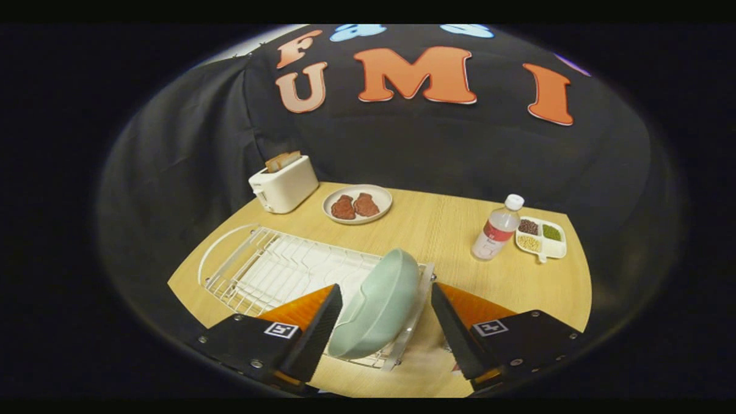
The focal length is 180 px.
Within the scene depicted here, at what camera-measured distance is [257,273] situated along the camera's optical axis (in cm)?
35.9

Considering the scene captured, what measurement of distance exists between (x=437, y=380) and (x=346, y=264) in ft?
0.93

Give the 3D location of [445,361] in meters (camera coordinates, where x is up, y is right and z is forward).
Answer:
(-0.233, 0.119, 0.185)

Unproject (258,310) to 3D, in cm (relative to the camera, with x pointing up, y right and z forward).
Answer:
(-20.2, -23.8, 28.8)

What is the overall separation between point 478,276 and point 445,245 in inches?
4.19

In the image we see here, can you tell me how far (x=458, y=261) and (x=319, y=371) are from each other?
0.35m

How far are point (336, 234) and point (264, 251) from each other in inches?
7.87

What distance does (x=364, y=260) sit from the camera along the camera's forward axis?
14.39 inches

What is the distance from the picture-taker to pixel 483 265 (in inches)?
12.88

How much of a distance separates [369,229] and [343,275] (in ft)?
0.47

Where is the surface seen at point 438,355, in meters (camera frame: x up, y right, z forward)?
(-0.226, 0.109, 0.198)

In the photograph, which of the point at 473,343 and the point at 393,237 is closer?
the point at 473,343

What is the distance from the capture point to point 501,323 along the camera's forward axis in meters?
0.06

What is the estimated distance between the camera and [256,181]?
1.634ft

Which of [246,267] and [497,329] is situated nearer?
[497,329]

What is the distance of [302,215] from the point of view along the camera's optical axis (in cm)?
52.9

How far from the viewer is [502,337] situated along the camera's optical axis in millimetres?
49

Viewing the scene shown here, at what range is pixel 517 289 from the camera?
0.863 feet

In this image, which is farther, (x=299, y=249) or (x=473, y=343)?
(x=299, y=249)

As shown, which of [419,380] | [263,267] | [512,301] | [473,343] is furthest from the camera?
[263,267]

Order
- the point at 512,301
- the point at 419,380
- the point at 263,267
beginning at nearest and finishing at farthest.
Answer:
the point at 419,380, the point at 512,301, the point at 263,267

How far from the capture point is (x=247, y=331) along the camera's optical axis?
6.2 centimetres

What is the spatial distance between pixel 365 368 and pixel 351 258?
224mm
